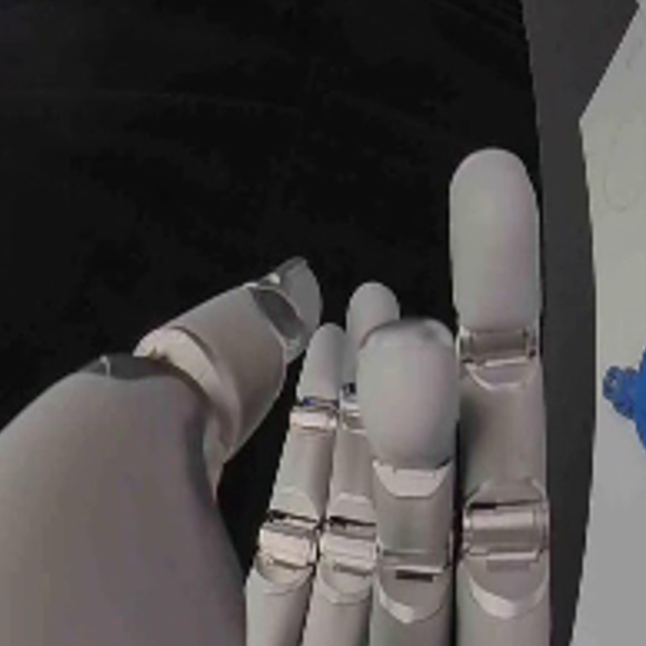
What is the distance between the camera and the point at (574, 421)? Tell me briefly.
Roughly 12 in.

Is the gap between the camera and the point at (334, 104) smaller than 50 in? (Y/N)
Y

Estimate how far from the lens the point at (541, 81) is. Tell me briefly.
Close to 19 in.

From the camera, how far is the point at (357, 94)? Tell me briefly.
Estimated at 27 in.

